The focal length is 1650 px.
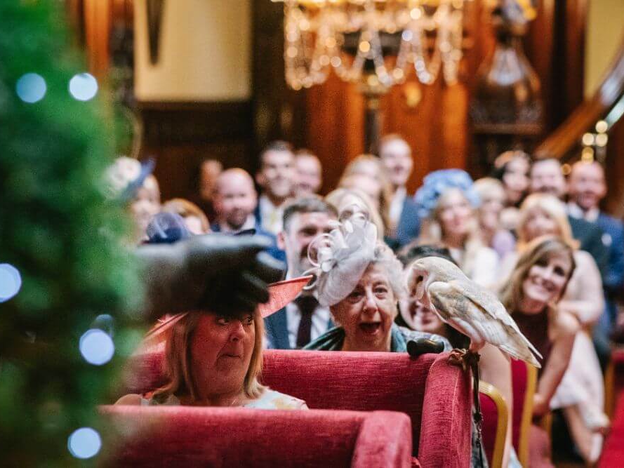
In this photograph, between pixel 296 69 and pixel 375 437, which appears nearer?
pixel 375 437

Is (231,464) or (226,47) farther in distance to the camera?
(226,47)

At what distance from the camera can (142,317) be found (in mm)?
1384

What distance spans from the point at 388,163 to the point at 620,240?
1590 millimetres

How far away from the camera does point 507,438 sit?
4.68 meters

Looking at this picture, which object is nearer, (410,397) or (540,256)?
(410,397)

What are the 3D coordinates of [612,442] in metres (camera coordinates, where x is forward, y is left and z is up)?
(9.03, -1.64, -1.14)

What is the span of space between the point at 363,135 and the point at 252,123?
160 cm

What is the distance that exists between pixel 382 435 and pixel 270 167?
696 centimetres

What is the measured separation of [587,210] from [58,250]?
31.0ft

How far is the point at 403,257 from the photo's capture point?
6.12m

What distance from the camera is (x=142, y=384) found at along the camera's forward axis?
4.34 metres

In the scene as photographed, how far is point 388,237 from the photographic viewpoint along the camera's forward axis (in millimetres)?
7860

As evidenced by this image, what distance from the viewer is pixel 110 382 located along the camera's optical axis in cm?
133

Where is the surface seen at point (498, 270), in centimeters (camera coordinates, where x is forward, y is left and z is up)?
(876, -99, -19)

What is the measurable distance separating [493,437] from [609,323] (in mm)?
5339

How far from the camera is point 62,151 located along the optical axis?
125cm

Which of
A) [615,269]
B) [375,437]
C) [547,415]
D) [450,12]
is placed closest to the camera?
[375,437]

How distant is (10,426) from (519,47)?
1553cm

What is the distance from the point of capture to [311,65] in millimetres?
15602

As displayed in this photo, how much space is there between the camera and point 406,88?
54.7 feet

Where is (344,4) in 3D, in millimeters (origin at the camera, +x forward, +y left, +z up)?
(13421, -262, 1864)

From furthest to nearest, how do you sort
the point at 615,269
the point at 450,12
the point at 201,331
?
the point at 450,12 > the point at 615,269 > the point at 201,331
